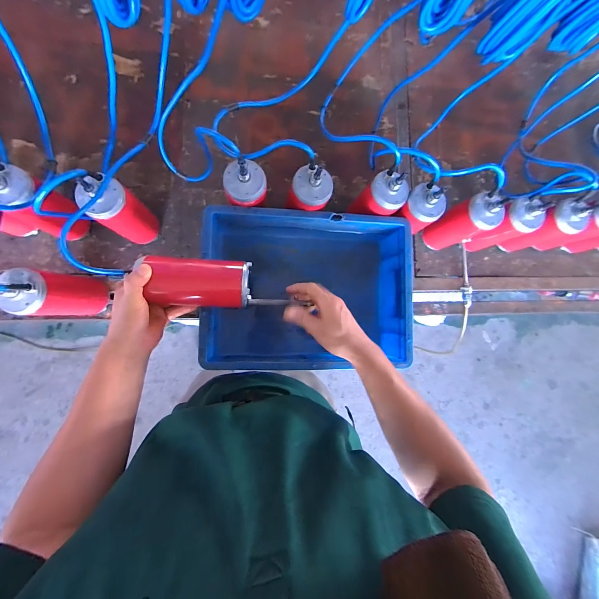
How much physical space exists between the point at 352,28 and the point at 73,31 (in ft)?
2.255

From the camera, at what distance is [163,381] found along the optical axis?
1354 mm

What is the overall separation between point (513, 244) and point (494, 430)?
49.19 inches

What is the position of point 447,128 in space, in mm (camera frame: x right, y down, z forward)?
(391, -450, 738)

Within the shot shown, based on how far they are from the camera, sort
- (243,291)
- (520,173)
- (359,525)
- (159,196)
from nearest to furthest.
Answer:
(359,525) → (243,291) → (159,196) → (520,173)

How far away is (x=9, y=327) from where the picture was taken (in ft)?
4.078

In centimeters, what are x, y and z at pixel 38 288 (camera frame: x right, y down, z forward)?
(-41.2, -1.8, 44.3)

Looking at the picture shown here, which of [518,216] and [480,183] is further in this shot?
[480,183]

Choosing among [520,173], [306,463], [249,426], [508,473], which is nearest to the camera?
[306,463]

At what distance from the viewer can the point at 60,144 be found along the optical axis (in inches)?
23.83

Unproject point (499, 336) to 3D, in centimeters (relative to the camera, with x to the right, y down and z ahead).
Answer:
(113.4, 21.3, 159.1)

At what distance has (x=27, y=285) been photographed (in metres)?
0.432

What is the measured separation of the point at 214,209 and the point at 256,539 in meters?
0.473

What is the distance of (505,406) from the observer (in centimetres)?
150.4

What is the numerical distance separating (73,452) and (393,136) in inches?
34.68

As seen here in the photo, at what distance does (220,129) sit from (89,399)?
24.03 inches

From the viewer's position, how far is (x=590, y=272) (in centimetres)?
78.7

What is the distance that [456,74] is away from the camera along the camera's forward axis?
0.764m

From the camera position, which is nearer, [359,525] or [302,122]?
[359,525]

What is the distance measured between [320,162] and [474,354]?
137.5 cm

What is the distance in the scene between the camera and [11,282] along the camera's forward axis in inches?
17.14

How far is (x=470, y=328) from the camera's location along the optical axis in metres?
1.471

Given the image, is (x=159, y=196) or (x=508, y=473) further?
(x=508, y=473)
